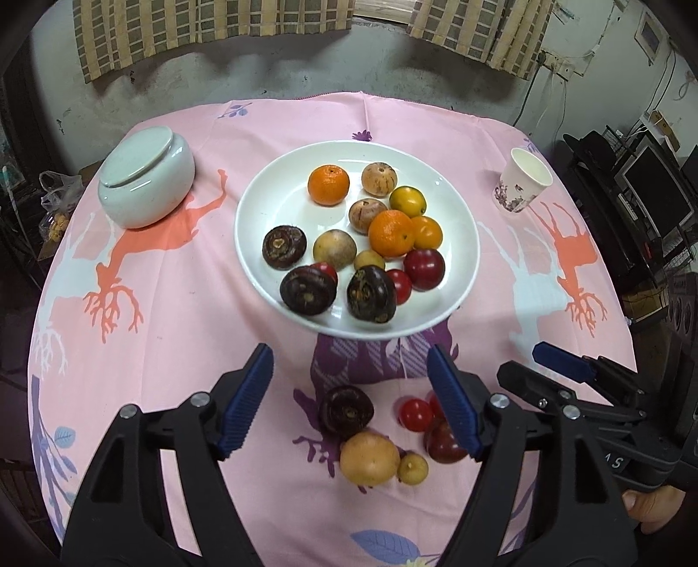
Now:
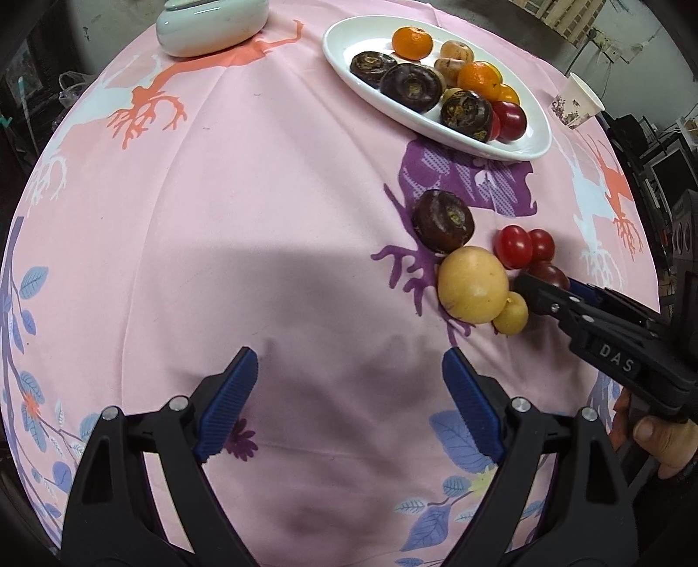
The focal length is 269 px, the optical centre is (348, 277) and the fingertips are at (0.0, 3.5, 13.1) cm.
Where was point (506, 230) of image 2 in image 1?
[406, 405]
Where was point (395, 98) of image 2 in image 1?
[295, 307]
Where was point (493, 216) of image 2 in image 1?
[400, 386]
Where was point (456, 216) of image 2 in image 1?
[352, 411]
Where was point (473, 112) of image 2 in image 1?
[372, 297]
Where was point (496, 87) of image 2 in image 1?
[409, 237]
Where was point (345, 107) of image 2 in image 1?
[262, 306]
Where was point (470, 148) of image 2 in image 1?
[371, 336]
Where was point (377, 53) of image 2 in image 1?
[285, 228]
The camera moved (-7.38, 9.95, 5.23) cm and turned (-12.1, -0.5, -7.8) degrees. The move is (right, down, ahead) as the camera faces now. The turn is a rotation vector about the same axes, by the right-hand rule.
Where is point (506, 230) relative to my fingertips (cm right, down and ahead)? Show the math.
In image 1: (406, 405)
Lens distortion: too large to triangulate
Depth by eye ≈ 16.0 cm
Right of the camera ≈ 10.8 cm
Down from the camera ≈ -3.2 cm
Offset = (right, down, depth) - fingertips = (10.8, -3.2, 16.0) - (0.0, 3.5, 13.1) = (10.8, -6.7, 2.9) cm
Between the fingers? no
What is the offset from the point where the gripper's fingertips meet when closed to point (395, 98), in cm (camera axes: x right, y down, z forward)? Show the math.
In image 1: (295, 307)
Lens distortion: too large to triangulate
Depth by eye ≈ 15.6 cm
Right of the camera ≈ 3.3 cm
Down from the camera ≈ -12.5 cm
Offset = (right, down, depth) - fingertips = (3.3, -12.5, 15.6) - (0.0, 3.5, 13.1) = (3.3, -16.0, 2.5) cm
Between the fingers? no
